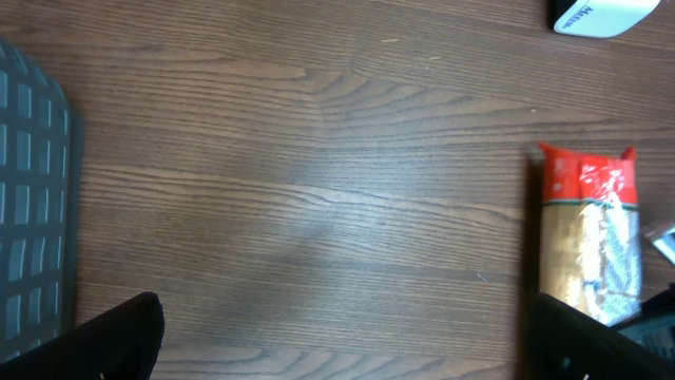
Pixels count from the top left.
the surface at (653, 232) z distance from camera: 390mm
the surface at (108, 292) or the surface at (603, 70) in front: the surface at (108, 292)
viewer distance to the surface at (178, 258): 329mm
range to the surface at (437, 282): 357mm
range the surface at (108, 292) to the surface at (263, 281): 144mm
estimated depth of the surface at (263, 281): 337mm
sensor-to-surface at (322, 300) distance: 342mm
